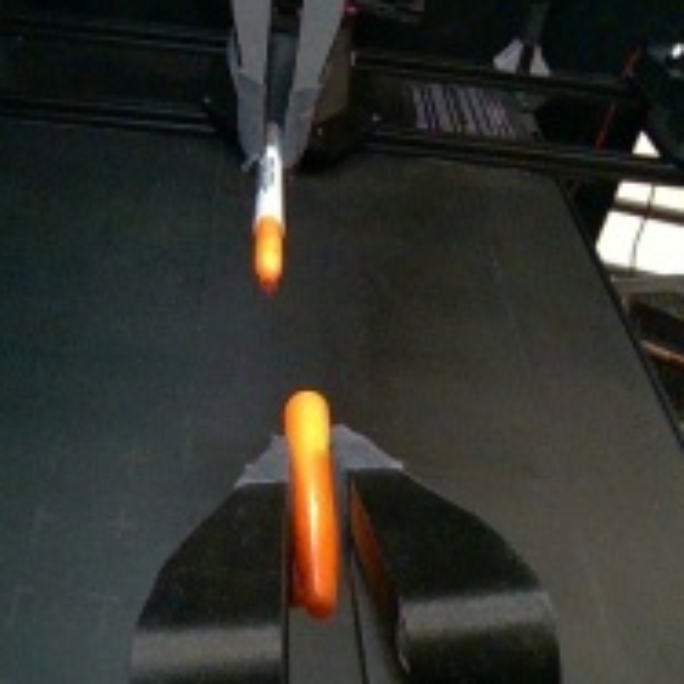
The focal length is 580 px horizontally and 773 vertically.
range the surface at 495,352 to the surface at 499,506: 13cm
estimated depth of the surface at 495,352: 51cm
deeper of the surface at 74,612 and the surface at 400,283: The surface at 400,283
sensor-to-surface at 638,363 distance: 53cm
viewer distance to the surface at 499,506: 42cm
